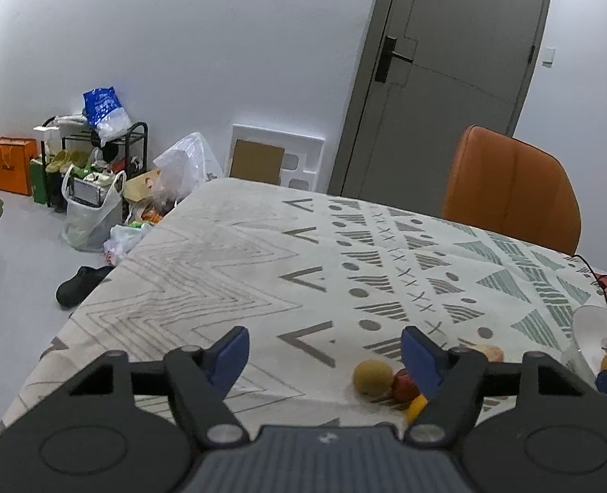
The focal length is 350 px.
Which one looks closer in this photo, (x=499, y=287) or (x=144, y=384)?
(x=144, y=384)

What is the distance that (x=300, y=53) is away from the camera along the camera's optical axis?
141.8 cm

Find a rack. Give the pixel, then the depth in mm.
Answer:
(94, 168), 1412 mm

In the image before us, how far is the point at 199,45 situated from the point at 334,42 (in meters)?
0.641

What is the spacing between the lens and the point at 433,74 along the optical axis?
1419 millimetres

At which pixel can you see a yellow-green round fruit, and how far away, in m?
(373, 377), 0.214 m

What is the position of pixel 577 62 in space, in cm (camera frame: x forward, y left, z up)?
(98.3, -117.6, 81.9)

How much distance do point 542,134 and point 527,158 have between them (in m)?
0.812

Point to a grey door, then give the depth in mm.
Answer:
(447, 66), 1389 mm

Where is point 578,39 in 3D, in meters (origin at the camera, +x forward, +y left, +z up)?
(0.949, -1.196, 0.939)

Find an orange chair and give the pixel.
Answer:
(512, 191)

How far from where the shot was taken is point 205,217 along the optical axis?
38.7 centimetres

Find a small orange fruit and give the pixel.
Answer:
(416, 407)

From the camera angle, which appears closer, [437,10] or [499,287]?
[499,287]

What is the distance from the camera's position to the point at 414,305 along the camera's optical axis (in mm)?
308

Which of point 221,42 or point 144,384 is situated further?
point 221,42

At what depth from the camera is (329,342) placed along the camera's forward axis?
25.0 centimetres

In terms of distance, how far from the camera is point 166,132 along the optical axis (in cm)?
161.5

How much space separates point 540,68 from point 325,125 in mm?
1168

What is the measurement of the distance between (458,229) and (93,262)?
1451mm

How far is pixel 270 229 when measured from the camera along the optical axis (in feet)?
1.282

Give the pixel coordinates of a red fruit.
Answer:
(405, 384)

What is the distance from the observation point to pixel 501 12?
1.207 metres
